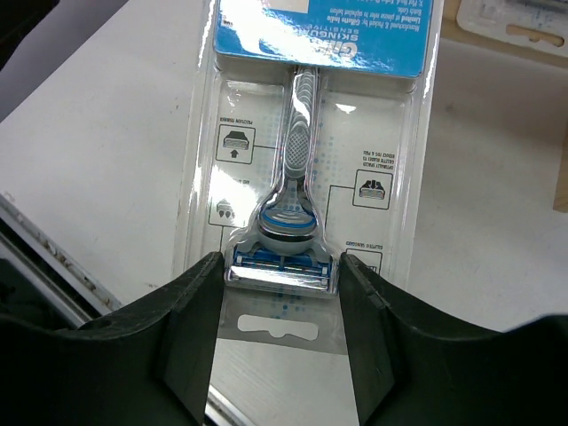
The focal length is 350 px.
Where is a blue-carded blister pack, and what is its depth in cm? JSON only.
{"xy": [367, 35], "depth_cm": 13.0}
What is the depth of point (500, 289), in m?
0.385
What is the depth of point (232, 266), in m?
0.142
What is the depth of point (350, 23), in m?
0.130
